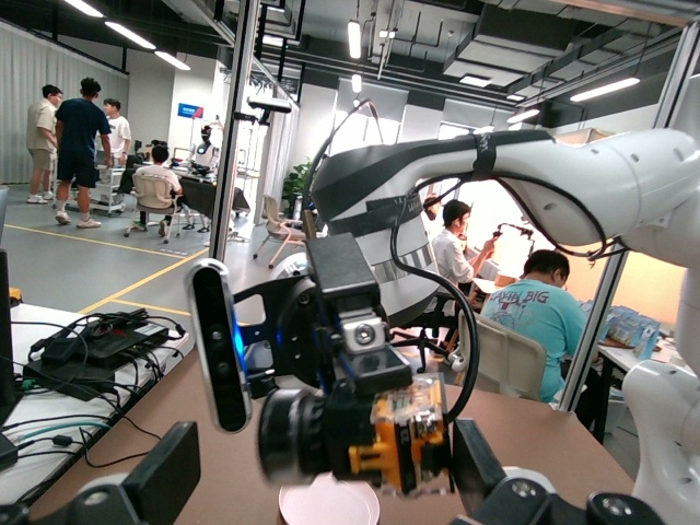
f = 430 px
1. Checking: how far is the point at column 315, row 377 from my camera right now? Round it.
29cm
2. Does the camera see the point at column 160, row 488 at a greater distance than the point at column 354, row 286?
no
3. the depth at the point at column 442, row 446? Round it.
16cm
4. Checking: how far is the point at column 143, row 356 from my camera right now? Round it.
111cm
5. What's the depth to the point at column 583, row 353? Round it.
132cm
